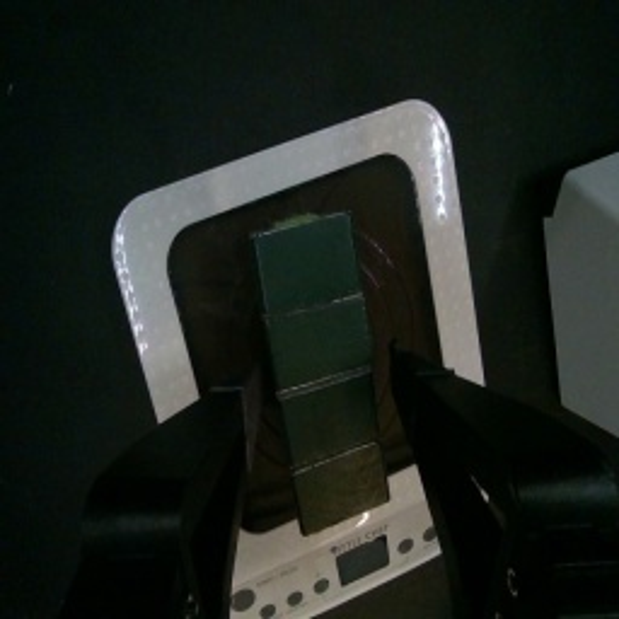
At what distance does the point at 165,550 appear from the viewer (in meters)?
0.069

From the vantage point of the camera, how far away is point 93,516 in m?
0.069

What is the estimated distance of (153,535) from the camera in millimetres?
69

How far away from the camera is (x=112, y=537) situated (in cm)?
6.8
